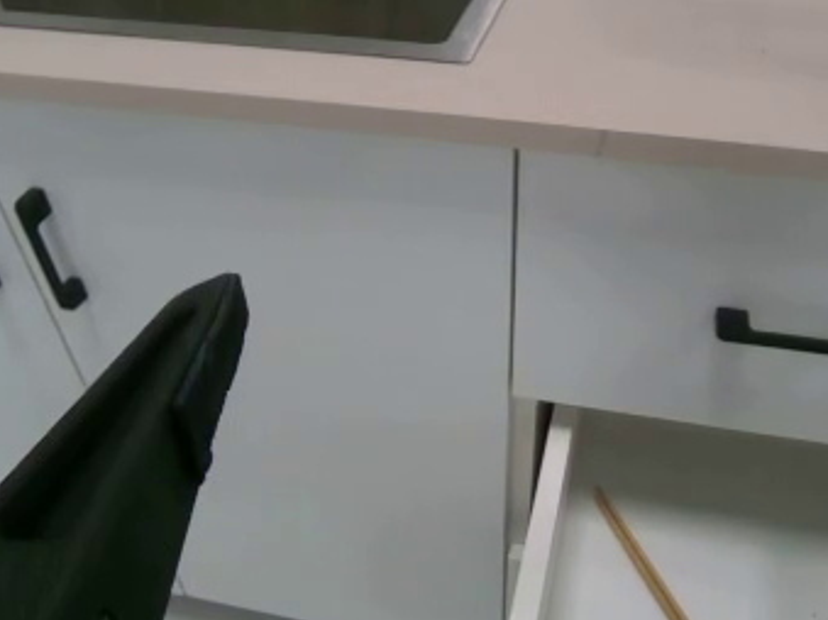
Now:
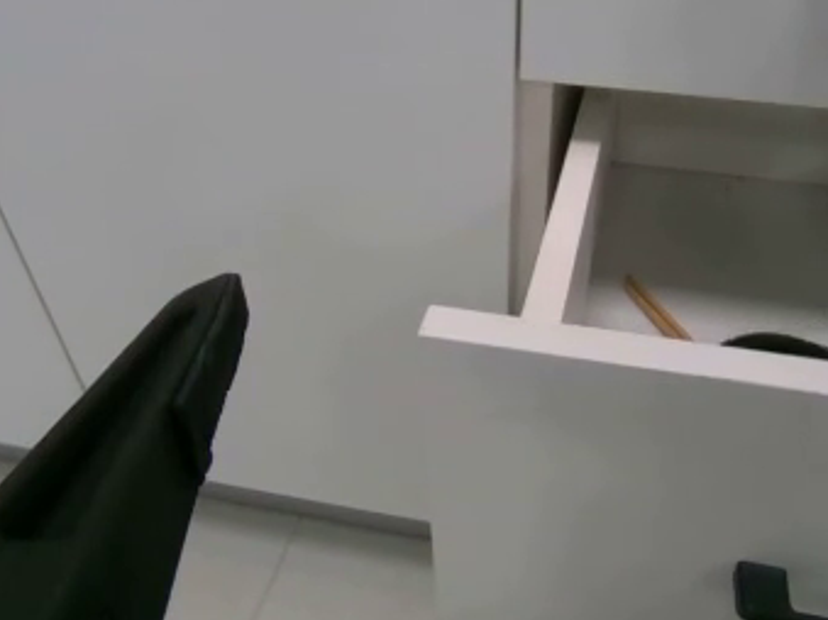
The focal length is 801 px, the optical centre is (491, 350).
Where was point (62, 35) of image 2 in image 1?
hidden
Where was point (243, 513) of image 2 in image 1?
out of view
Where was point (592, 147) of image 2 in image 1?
[566, 430]
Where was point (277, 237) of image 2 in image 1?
[328, 469]
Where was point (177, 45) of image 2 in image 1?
[259, 356]
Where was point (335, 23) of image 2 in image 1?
[378, 356]
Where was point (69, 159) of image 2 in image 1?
hidden
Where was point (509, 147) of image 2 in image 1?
[505, 434]
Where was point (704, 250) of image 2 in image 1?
[658, 458]
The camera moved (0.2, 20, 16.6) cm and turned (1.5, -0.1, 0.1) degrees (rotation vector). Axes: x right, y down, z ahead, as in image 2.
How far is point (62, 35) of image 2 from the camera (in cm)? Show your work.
In image 1: hidden, so can't triangulate
Estimated depth ≈ 47.5 cm
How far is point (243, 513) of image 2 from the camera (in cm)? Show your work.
In image 1: out of view, so can't triangulate
Estimated depth ≈ 81.9 cm
